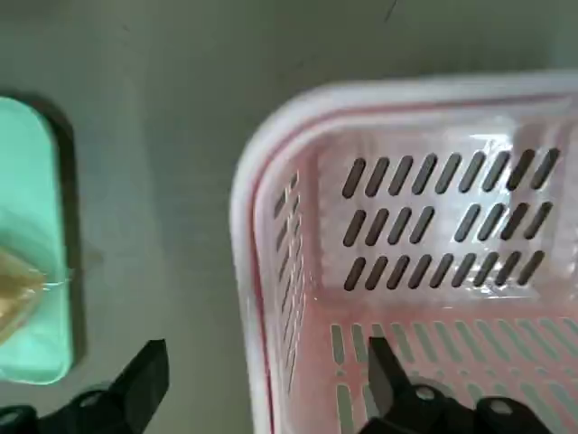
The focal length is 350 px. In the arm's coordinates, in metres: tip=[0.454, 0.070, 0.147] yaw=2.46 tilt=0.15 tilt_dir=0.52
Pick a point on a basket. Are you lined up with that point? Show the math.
Basket: pixel (404, 212)
Where the gripper would land: (270, 341)
Gap right in the picture ≈ 0.093 m
Gap up in the picture ≈ 0.024 m
Picture right, in the arm's axes = (cos(yaw), sin(yaw)) = (cos(2.46), sin(2.46)) = (-0.777, 0.630)
Picture up, in the arm's axes = (-sin(yaw), cos(yaw)) = (-0.630, -0.777)
Move = gap right × picture right + gap up × picture up = 0.093 × (-0.777, 0.630) + 0.024 × (-0.630, -0.777) = (-0.087, 0.040) m
Target = tip + move = (0.454, 0.070) + (-0.087, 0.040) = (0.367, 0.110) m
Length of the move = √((-0.087)² + 0.040²) = 0.096 m
Lined up (within 0.02 m)? 0.096 ≥ 0.02, so no
